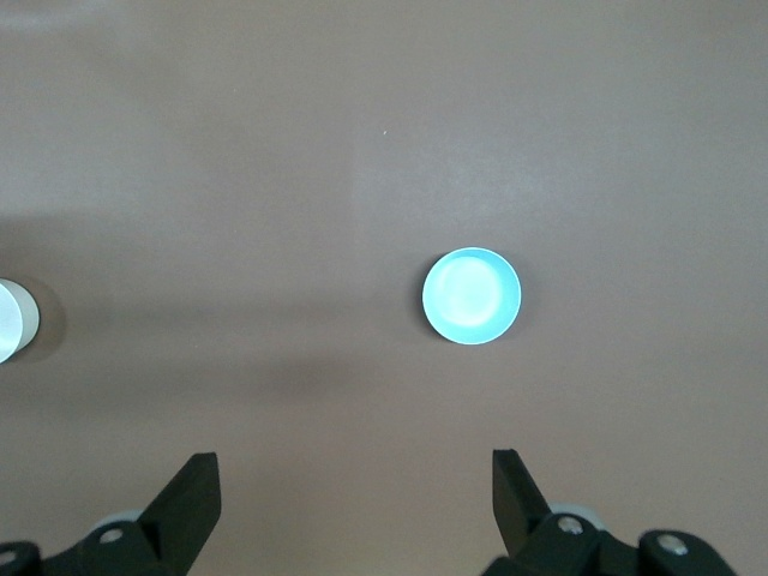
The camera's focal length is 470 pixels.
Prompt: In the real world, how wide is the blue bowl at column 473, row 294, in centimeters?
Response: about 12.2 cm

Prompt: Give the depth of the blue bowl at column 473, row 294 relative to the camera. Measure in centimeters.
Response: about 60.3 cm

